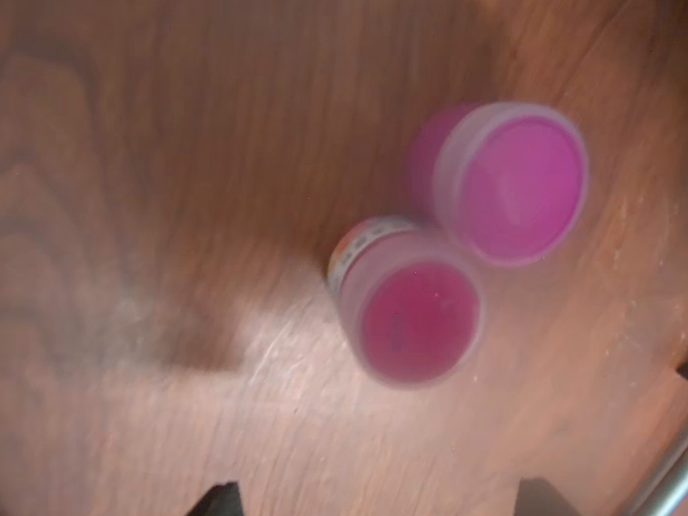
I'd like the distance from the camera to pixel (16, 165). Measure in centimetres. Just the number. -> 9.8
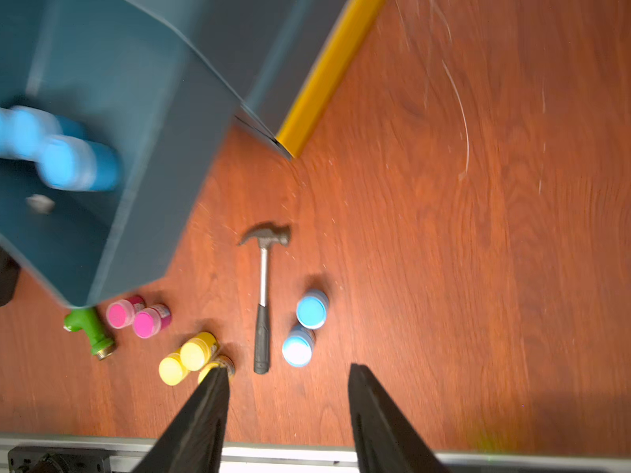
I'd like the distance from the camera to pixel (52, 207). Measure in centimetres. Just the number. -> 16.9
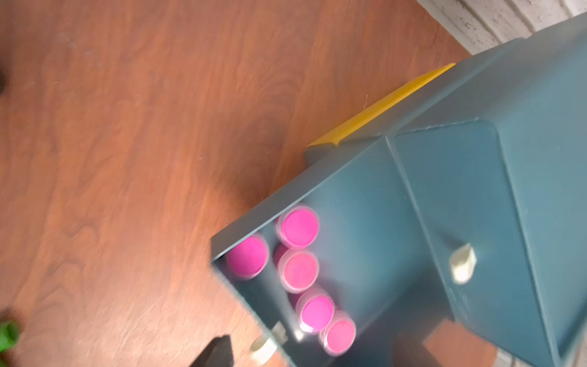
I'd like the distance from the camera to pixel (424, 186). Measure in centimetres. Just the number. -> 18.3
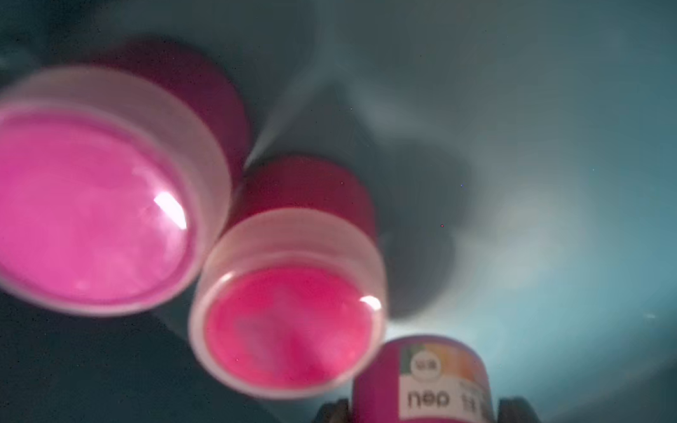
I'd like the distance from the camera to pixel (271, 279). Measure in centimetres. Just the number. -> 7.6
